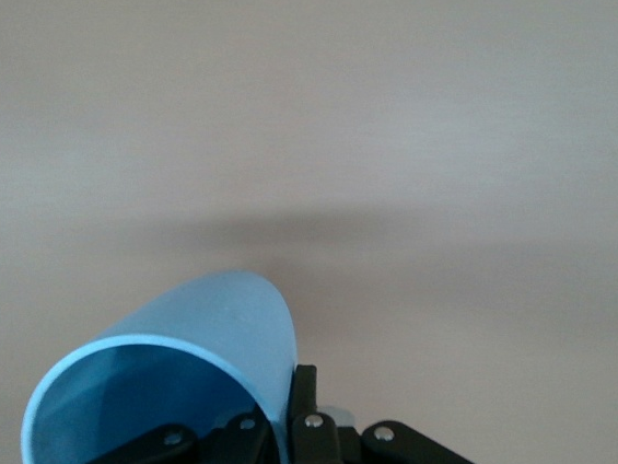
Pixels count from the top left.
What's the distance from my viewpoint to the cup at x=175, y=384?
7.2 in

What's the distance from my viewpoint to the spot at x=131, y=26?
14.7 in

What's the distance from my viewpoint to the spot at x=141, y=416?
6.5 in

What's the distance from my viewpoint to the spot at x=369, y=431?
4.4 in

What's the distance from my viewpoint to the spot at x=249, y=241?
14.9 in

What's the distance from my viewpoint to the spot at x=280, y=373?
5.4 in

